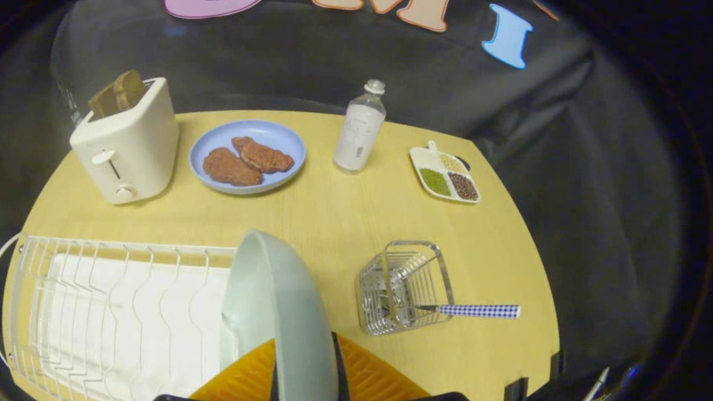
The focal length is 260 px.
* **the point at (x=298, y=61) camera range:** 566 millimeters.
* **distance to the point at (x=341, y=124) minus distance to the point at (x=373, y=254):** 218 millimeters.
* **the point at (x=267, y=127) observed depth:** 479 millimeters.
